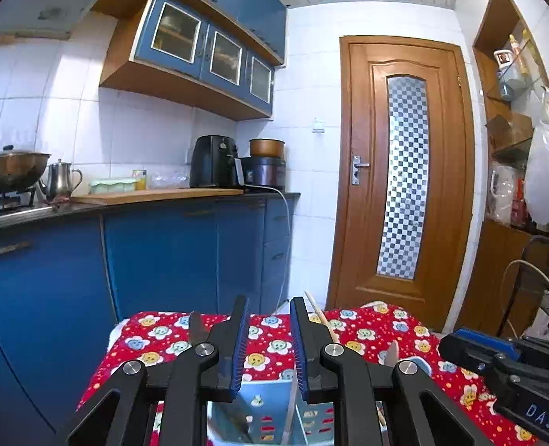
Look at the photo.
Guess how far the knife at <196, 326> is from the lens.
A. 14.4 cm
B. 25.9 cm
A.
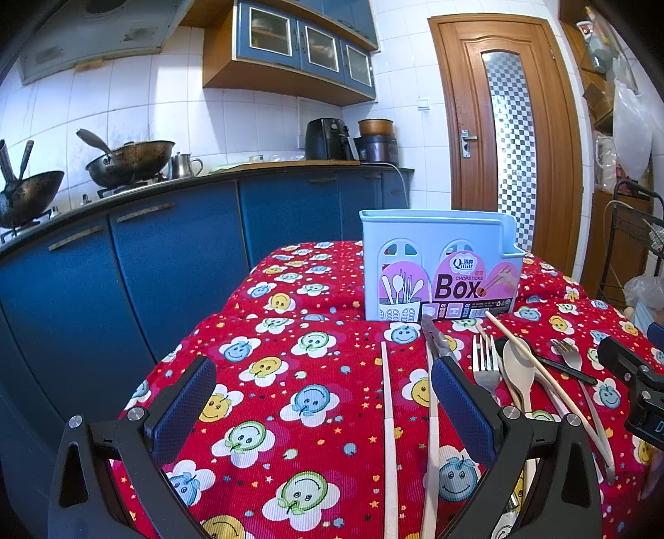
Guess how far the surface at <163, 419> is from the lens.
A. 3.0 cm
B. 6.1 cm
B.
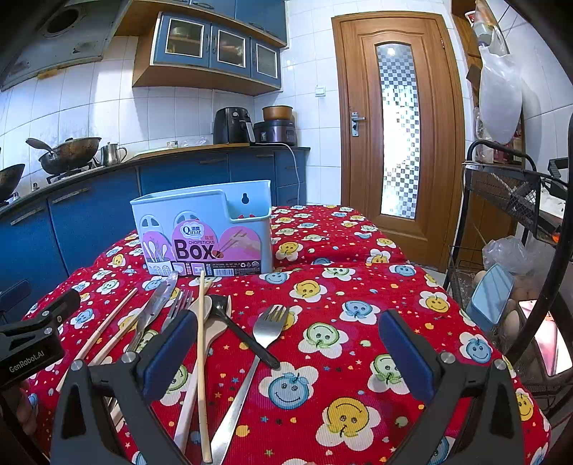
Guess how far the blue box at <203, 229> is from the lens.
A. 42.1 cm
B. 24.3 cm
B.
